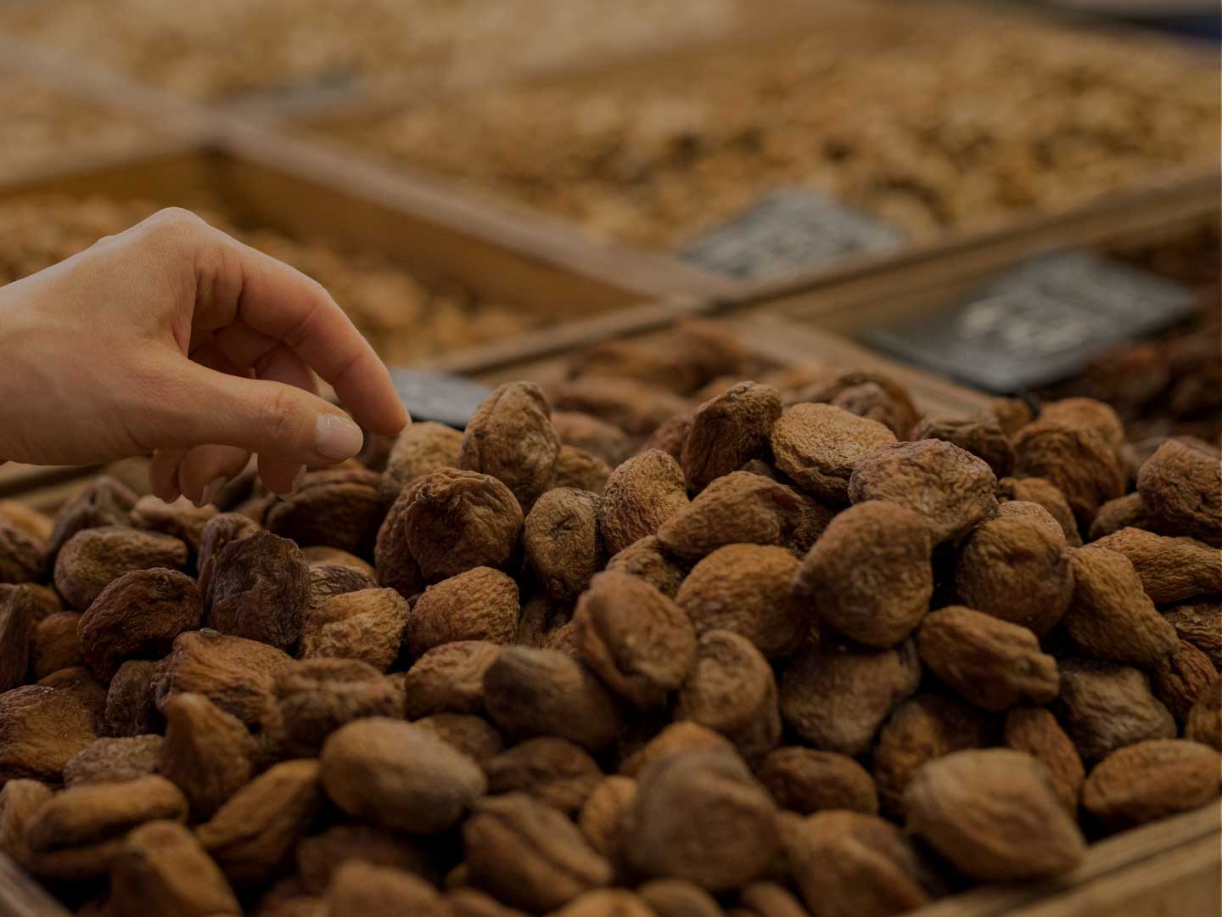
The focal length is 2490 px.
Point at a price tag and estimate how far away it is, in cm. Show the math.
Pixel: (1039, 320)
Opposite edges: (872, 343), (1188, 291)
Size in pixels = sqrt((1188 - 872)**2 + (343 - 291)**2) = 320 px
Actual size ~ 12.4 cm
Depth = focal length * actual size / size in pixels = 2490 * 12.4 / 320 = 96.5 cm
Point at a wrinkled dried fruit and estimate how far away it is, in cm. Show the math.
Pixel: (993, 816)
Opposite edges: (911, 780), (1084, 852)
Size in pixels = sqrt((1084 - 911)**2 + (852 - 780)**2) = 187 px
Actual size ~ 4.2 cm
Depth = focal length * actual size / size in pixels = 2490 * 4.2 / 187 = 55.9 cm
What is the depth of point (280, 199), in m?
1.272
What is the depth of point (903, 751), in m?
0.589
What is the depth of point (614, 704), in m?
0.590
